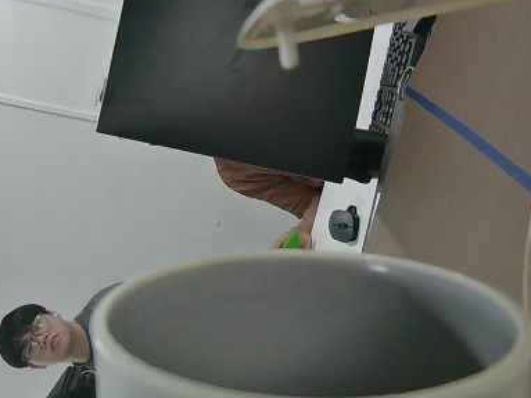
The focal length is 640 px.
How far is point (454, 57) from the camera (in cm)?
62.2
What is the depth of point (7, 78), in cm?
260.7
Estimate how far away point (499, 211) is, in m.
0.485
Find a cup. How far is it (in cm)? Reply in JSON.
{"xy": [293, 384], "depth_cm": 15.7}
